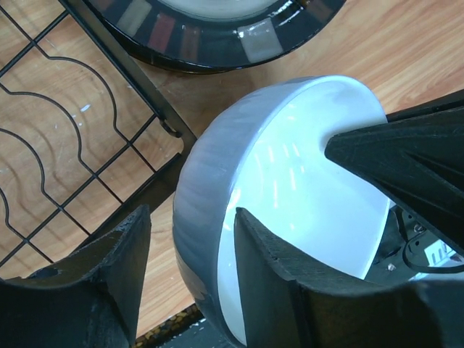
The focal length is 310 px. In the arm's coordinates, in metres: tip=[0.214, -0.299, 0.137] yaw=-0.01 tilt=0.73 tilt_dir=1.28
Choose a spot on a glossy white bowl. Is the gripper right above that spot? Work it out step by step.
Glossy white bowl: pixel (258, 168)
Going straight down, the gripper lands at: (191, 213)
Error right in the picture ≈ 0.040 m
Error up in the picture ≈ 0.019 m
Picture right, in the arm's axes = (cos(yaw), sin(yaw)) = (cos(-0.01), sin(-0.01)) = (1.000, -0.010)
Picture up, in the arm's axes = (-sin(yaw), cos(yaw)) = (0.010, 1.000)
Move = error right * picture right + error up * picture up = 0.040 * (1.000, -0.010) + 0.019 * (0.010, 1.000) = (0.040, 0.019) m
Target = tip + move = (0.214, -0.299) + (0.040, 0.019) = (0.254, -0.280) m
Length of the move = sqrt(0.040^2 + 0.019^2) = 0.044 m
Lined up (within 0.02 m)? 0.044 >= 0.02, so no
